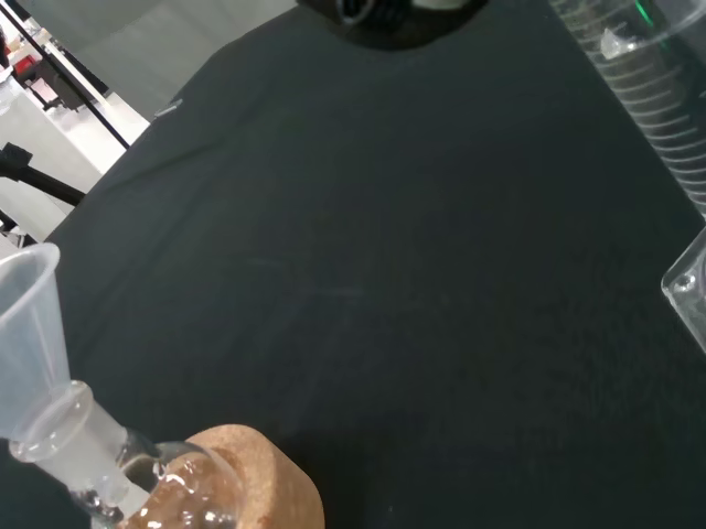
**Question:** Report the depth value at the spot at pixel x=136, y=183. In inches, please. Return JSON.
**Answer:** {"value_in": 26.6}

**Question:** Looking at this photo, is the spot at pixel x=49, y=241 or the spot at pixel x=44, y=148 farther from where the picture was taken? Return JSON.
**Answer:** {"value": "spot at pixel x=44, y=148"}

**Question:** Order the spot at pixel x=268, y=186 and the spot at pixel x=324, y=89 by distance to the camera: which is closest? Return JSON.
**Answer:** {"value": "spot at pixel x=268, y=186"}

